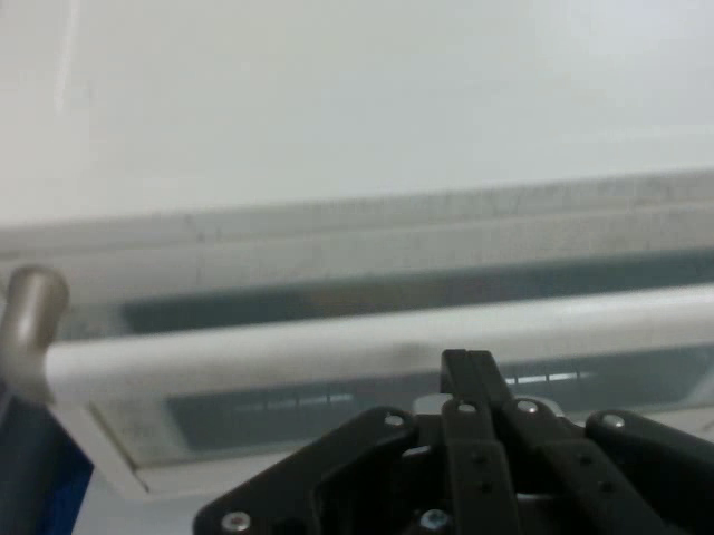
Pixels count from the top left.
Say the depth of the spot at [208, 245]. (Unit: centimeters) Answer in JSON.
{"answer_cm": 25.8}

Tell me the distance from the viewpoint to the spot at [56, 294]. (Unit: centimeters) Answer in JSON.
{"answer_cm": 25.2}

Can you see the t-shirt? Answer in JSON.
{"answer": false}

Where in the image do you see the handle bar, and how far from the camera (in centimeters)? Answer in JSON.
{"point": [368, 340], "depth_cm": 23.7}

